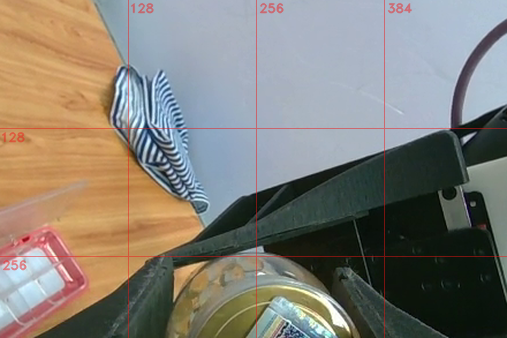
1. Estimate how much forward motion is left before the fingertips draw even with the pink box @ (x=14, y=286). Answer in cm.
9.6
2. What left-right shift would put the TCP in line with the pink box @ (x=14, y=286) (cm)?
left: 19.3
